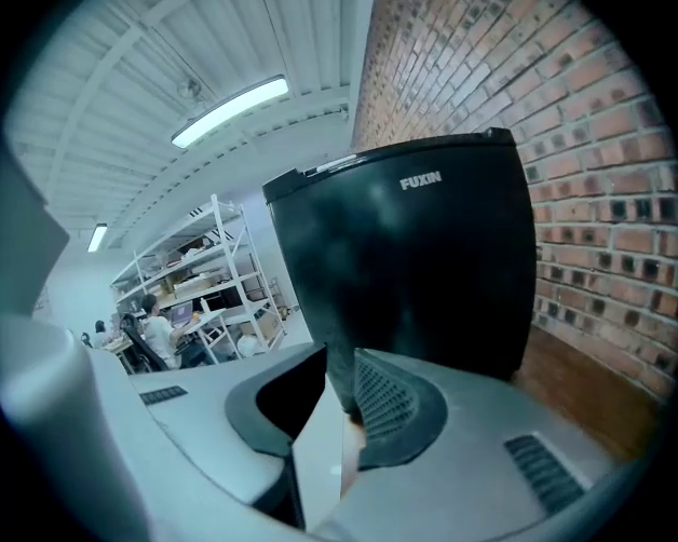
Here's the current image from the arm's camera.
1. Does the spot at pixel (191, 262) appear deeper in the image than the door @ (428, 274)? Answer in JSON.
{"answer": true}
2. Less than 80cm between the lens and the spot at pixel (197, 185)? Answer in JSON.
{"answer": false}
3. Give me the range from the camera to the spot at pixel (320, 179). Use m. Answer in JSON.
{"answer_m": 0.191}
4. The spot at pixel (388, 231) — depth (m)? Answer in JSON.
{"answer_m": 0.195}
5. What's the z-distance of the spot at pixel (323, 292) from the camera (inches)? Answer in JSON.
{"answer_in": 9.0}
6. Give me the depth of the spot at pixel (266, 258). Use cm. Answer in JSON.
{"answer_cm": 306.9}
